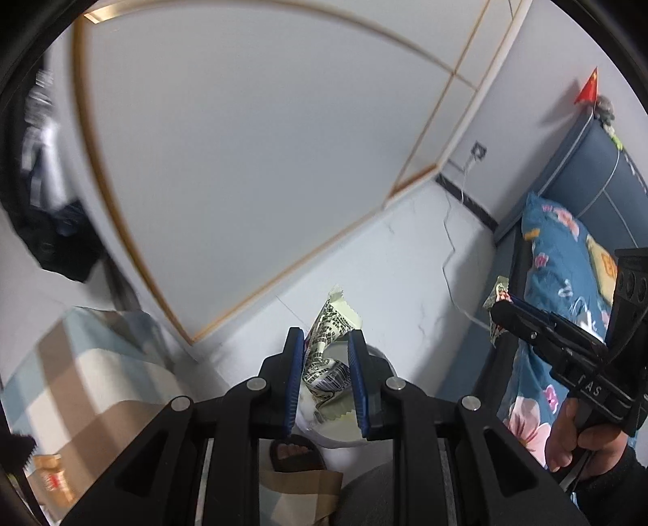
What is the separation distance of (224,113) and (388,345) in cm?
70.7

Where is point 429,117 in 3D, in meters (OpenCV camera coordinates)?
(0.307, -0.459, 0.569)

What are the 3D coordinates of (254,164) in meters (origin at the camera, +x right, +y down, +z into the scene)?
(-0.082, -0.134, 0.268)

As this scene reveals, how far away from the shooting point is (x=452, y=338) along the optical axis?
2.579 ft

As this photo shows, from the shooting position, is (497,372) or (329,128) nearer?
(329,128)

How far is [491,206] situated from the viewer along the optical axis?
1.220 m

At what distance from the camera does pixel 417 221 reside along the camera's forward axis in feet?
3.604

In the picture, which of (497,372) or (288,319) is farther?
(288,319)

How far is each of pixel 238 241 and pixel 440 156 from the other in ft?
4.423

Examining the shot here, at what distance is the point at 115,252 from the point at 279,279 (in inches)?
16.87

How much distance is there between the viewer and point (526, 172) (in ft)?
3.081

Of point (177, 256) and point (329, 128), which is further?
point (329, 128)

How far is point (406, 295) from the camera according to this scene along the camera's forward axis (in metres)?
0.838

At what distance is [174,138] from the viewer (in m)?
0.162

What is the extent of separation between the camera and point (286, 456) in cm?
44.7

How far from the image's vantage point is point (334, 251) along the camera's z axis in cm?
82.8

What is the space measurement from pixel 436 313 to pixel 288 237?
61.9cm

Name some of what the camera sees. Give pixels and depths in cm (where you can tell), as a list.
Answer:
- crumpled pale green wrapper [319,344]: 11.3 cm
- bed [567,259]
- floor [405,275]: 88.8 cm
